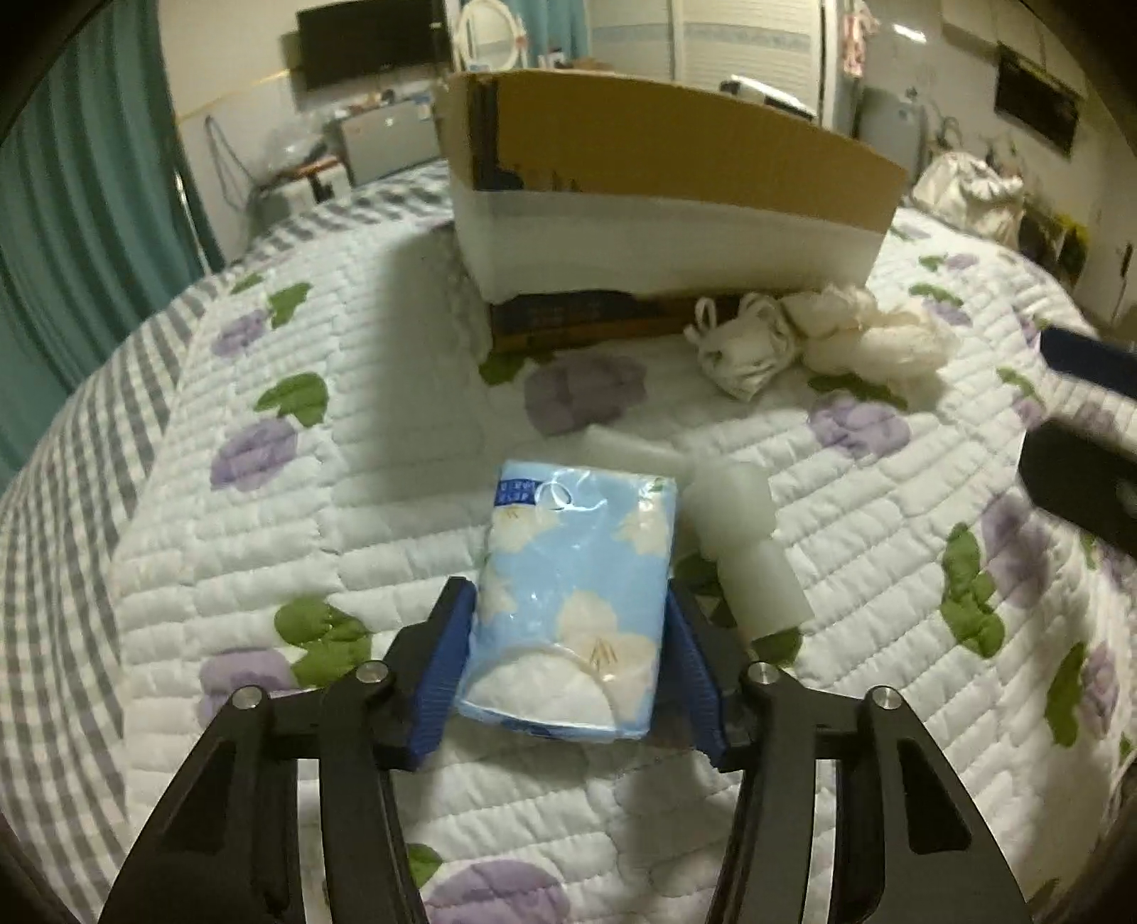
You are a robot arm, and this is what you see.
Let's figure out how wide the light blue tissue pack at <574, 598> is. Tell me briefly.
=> Maybe 47 mm.
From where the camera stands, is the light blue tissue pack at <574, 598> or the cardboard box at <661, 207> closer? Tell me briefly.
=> The closer one is the light blue tissue pack.
